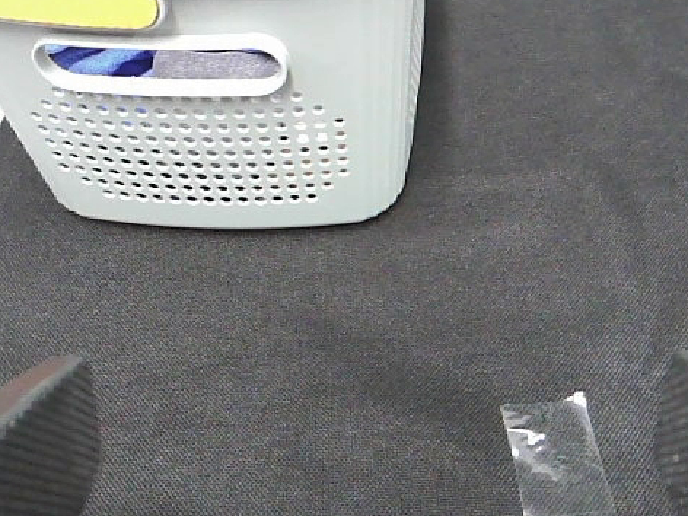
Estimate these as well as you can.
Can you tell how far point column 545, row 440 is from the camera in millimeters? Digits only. 366
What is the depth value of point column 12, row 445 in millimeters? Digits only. 97
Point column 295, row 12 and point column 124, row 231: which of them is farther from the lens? point column 124, row 231
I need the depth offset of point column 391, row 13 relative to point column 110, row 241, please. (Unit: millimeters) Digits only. -133
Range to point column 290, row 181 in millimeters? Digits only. 412
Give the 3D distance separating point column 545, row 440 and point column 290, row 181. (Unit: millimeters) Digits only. 195
